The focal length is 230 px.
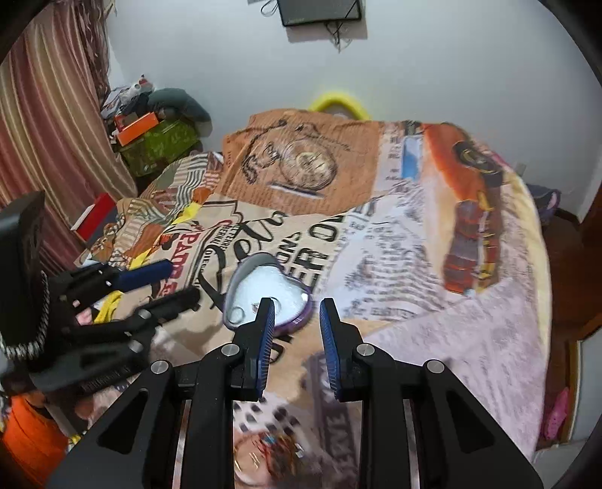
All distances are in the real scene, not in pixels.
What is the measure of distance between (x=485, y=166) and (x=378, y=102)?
33.92 inches

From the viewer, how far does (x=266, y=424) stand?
15.8 centimetres

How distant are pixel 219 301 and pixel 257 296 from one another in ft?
0.221

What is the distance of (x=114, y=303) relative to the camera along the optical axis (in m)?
0.492

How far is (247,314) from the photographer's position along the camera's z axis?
9.82 inches

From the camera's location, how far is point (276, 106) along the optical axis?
47.99 inches

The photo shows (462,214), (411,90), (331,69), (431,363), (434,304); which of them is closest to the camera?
(431,363)

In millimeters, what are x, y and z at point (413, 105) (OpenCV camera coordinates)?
(635, -758, 940)

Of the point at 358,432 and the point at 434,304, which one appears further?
the point at 434,304

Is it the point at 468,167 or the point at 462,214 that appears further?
the point at 468,167

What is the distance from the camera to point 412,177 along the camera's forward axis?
453mm

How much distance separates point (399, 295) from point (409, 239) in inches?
3.92

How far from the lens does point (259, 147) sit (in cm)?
50.2

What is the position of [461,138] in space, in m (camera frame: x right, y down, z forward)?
(0.439, -0.288, 0.438)

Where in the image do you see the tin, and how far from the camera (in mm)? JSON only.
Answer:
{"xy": [240, 278], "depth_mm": 282}

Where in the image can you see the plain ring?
(237,313)

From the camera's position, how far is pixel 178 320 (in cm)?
28.0

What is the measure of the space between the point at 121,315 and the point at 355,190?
539mm

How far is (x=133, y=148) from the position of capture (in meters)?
1.170
